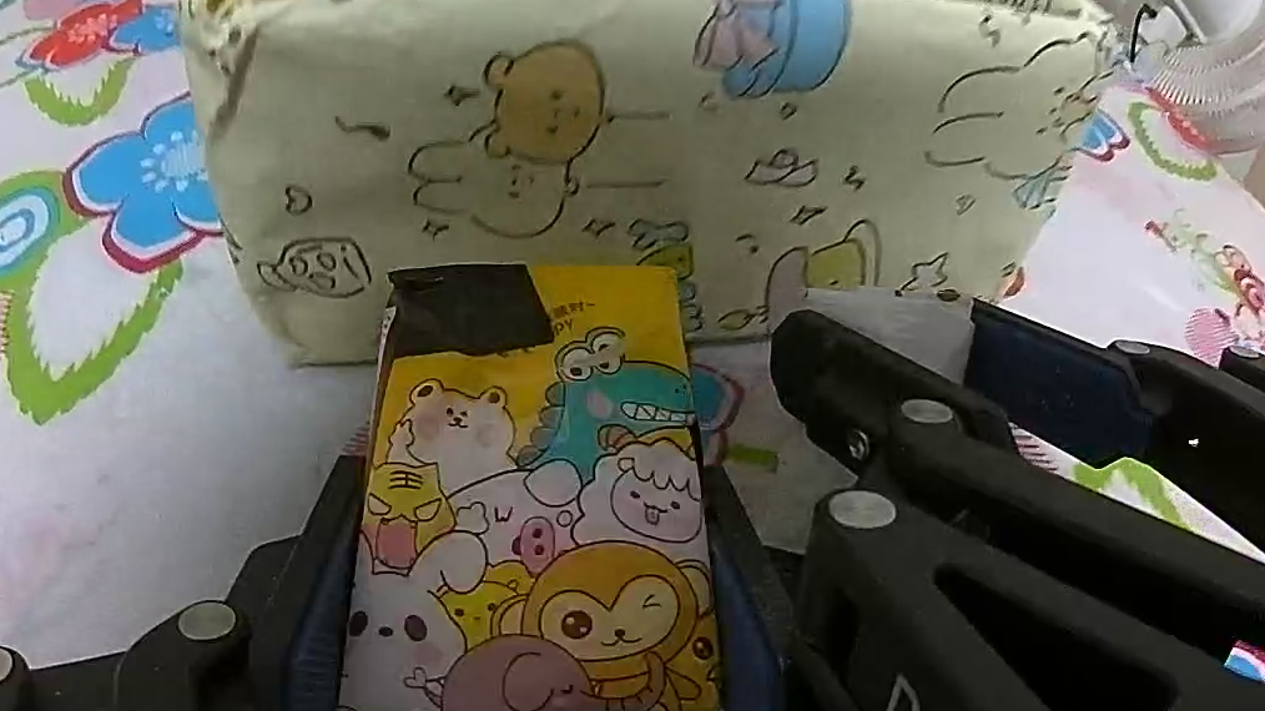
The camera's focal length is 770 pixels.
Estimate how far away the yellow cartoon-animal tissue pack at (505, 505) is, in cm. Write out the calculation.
True size: about 4.6 cm
Edges: (364, 504), (703, 508)
Size in pixels = sqrt((703 - 364)^2 + (508 - 504)^2) = 339 px
Depth = focal length * true size / size in pixels = 770 * 4.6 / 339 = 10.4 cm
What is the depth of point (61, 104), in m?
0.263
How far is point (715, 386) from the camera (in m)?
0.180
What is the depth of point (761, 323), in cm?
17.8
